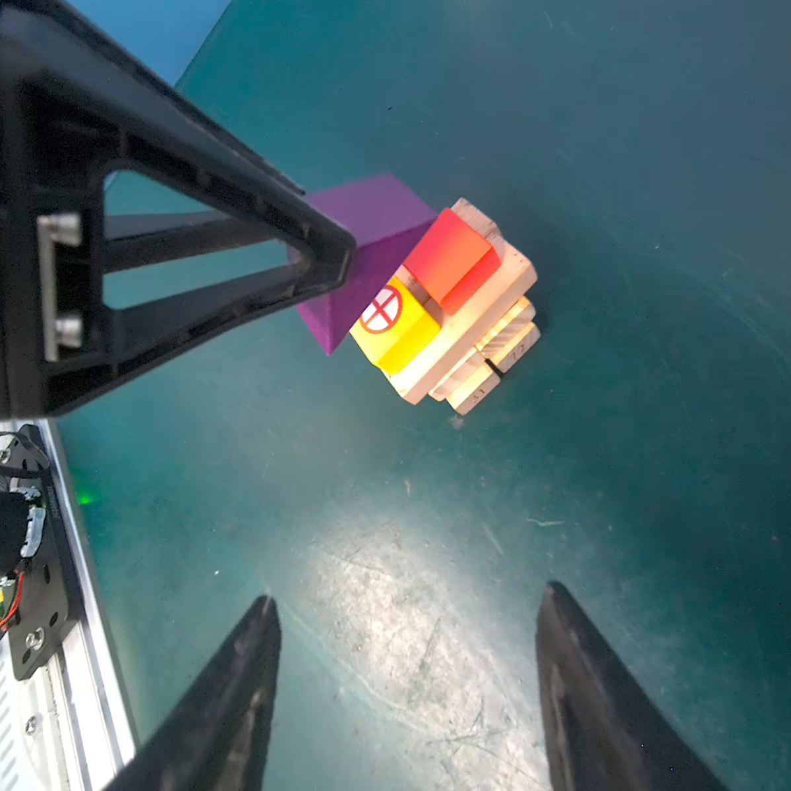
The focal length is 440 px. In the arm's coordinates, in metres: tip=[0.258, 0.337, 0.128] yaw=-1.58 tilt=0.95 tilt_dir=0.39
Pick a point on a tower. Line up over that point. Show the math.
Tower: pixel (465, 328)
Going straight down, the gripper lands at: (511, 583)
Error right in the picture ≈ 0.001 m
Error up in the picture ≈ 0.093 m
Picture right, in the arm's axes = (cos(yaw), sin(yaw)) = (cos(-1.58), sin(-1.58)) = (-0.009, -1.000)
Picture up, in the arm's axes = (-sin(yaw), cos(yaw)) = (1.000, -0.009)
Move = error right · picture right + error up · picture up = 0.001 · (-0.009, -1.000) + 0.093 · (1.000, -0.009) = (0.093, -0.002) m
New position = tip + move = (0.258, 0.337) + (0.093, -0.002) = (0.351, 0.335) m
Distance to move = √(0.093² + (-0.002)²) = 0.093 m
Lined up to begin with (within 0.02 m)? 0.093 ≥ 0.02, so no
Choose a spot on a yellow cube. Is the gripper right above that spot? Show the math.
Yellow cube: pixel (396, 328)
Going straight down, the gripper lands at: (511, 583)
Error right in the picture ≈ -0.022 m
Error up in the picture ≈ 0.091 m
Picture right, in the arm's axes = (cos(yaw), sin(yaw)) = (cos(-1.58), sin(-1.58)) = (-0.009, -1.000)
Picture up, in the arm's axes = (-sin(yaw), cos(yaw)) = (1.000, -0.009)
Move = error right · picture right + error up · picture up = -0.022 · (-0.009, -1.000) + 0.091 · (1.000, -0.009) = (0.091, 0.021) m
New position = tip + move = (0.258, 0.337) + (0.091, 0.021) = (0.349, 0.358) m
Distance to move = √(0.091² + 0.021²) = 0.093 m
Lined up (within 0.02 m)? 0.093 ≥ 0.02, so no
